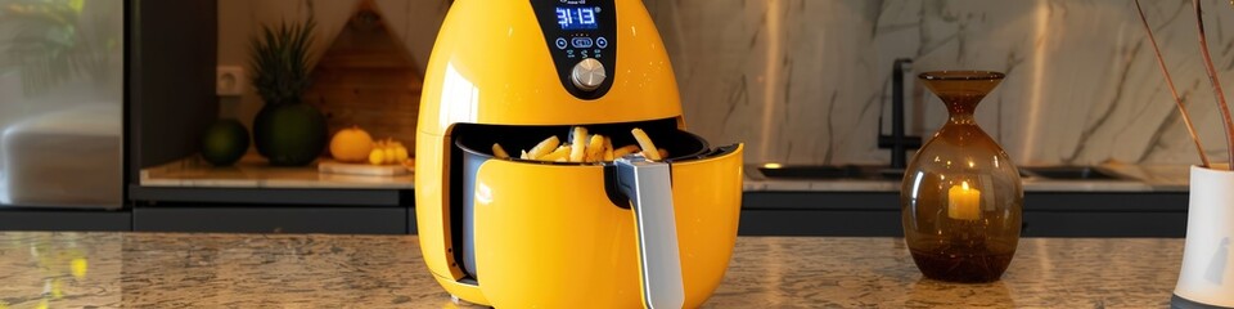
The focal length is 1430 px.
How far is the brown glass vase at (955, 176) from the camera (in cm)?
145.9
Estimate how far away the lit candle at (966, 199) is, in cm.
144.8
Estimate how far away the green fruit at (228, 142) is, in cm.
321.1
